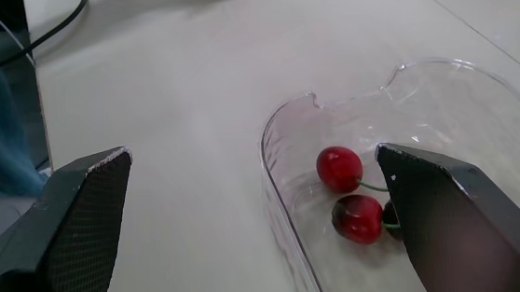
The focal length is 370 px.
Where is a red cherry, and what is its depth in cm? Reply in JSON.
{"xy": [357, 214], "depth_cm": 22.5}
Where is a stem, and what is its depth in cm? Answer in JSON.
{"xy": [362, 183], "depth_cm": 25.1}
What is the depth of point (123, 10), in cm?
38.8
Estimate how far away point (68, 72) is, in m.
0.349
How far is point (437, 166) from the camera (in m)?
0.075
